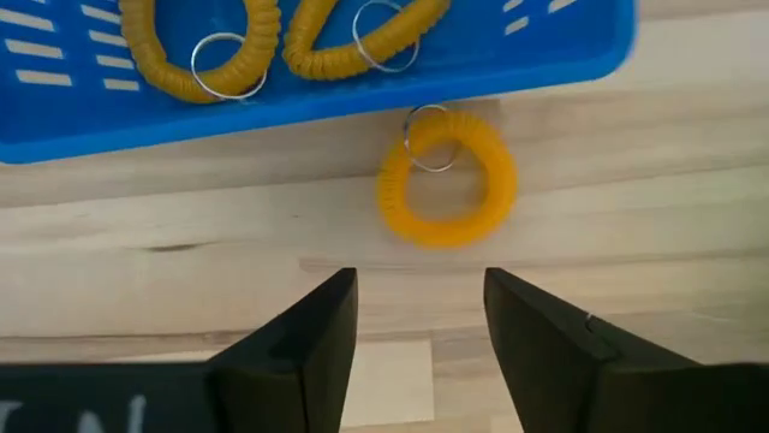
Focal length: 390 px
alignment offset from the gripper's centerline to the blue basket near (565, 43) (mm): right by 35; up by 64
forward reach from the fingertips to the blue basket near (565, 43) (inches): 0.4
